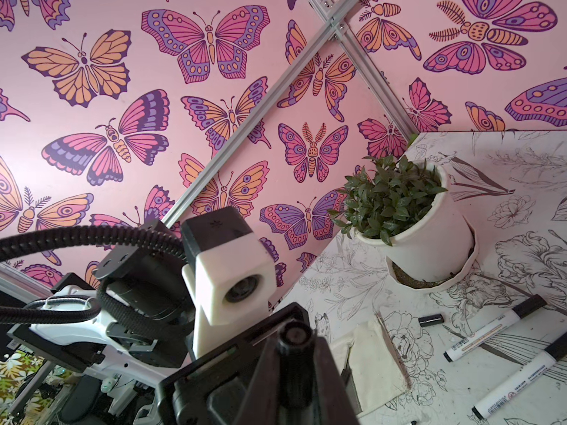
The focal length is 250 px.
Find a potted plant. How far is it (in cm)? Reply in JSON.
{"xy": [403, 215], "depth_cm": 35.0}
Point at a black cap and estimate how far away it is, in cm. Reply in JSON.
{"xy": [566, 343], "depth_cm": 27.3}
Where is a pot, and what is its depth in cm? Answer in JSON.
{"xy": [430, 249], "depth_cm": 38.0}
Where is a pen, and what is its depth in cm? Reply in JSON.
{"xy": [529, 306], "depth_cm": 31.4}
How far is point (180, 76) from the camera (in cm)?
62.6
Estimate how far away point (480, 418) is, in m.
0.29
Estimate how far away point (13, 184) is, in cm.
59.9
